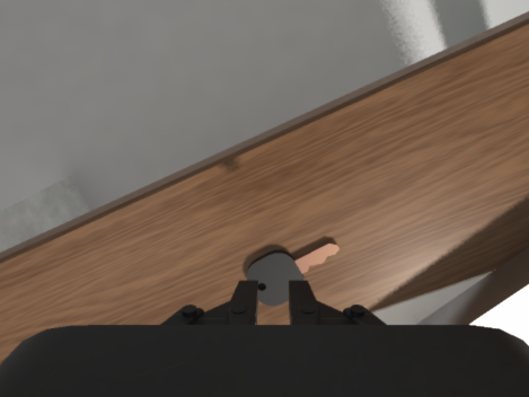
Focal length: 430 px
Input: Please report the left/right offset of the key from the gripper. Measure in m. Just the number. Count right as positive.
Output: 0.005
Input: How far must the jaws travel forward to reach the level of the key (m)? Just the number.
Output: 0.045
Input: Figure out whether the point at 360,126 lies left or right of the hand.
Output: right
Input: How far should the end effector advance along its axis to be level with the point at 18,280 (m)? Just the number.
Output: 0.051
Input: Move the jaws to point at the point at 1,314: how far each way (m)? Just the number. Use signs: + is right and up.
Output: -0.135, -0.040
Input: The gripper must shift which way to line up with the point at 18,280, left or right?
Output: left
Input: Along the direction of approach, how far does the point at 360,126 lie ahead of the tips (m)? Just the number.
Output: 0.049
Input: how far ahead of the gripper tips is the point at 1,314 along its axis
Measure in m. Just the number.
Output: 0.051
